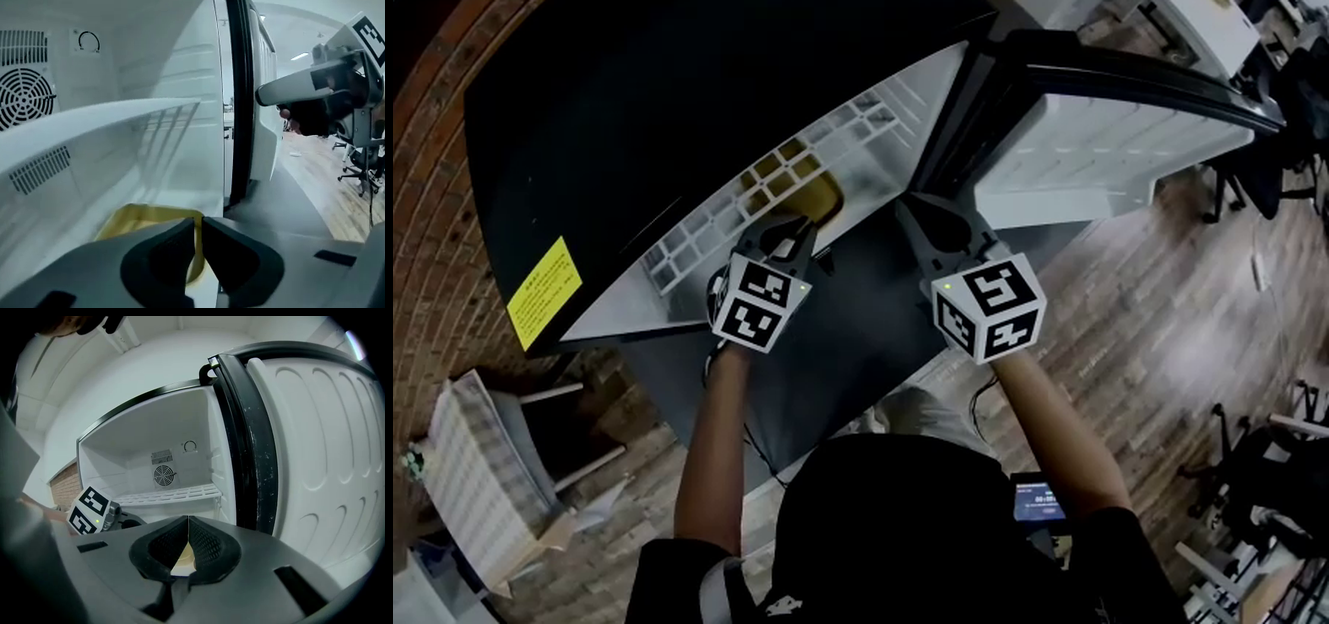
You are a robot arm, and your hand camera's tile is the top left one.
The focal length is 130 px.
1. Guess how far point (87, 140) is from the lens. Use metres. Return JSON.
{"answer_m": 0.182}
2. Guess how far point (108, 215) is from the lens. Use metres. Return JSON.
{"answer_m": 0.212}
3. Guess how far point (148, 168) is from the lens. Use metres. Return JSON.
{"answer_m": 0.292}
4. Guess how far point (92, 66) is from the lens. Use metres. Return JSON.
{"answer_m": 0.166}
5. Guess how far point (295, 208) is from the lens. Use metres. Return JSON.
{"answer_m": 0.271}
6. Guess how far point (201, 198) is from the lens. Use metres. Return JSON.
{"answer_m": 0.289}
